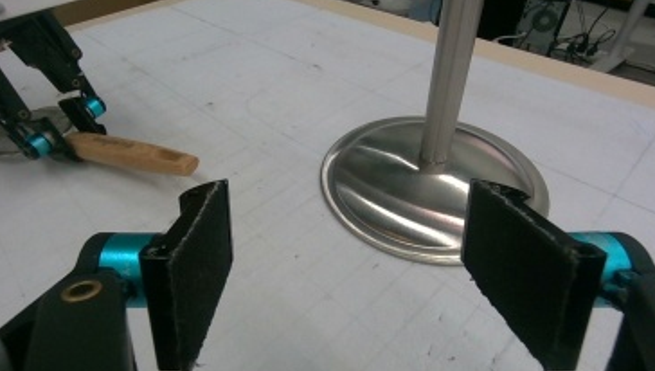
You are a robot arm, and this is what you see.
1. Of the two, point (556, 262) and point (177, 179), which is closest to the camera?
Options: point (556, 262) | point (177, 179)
point (556, 262)
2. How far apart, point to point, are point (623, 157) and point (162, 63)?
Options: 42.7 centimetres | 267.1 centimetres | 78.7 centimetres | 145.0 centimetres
42.7 centimetres
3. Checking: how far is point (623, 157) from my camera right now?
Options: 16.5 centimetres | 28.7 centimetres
28.7 centimetres
